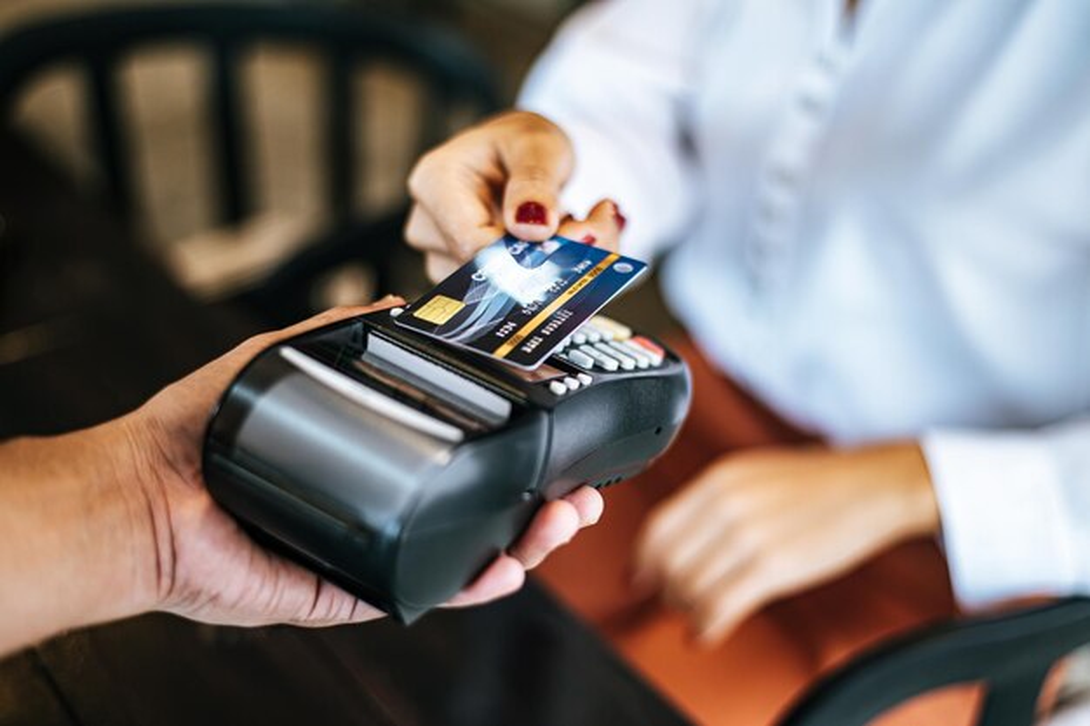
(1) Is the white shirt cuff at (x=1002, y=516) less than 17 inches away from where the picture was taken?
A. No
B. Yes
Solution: A
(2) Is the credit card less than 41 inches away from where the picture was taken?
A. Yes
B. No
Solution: A
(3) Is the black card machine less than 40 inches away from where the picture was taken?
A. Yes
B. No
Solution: A
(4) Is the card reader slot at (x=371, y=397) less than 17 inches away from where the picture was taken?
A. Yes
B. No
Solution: B
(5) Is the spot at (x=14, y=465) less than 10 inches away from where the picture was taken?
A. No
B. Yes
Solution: A
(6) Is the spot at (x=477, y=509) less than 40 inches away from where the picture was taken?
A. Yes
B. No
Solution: A
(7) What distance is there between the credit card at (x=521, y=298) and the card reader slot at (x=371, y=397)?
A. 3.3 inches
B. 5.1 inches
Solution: A
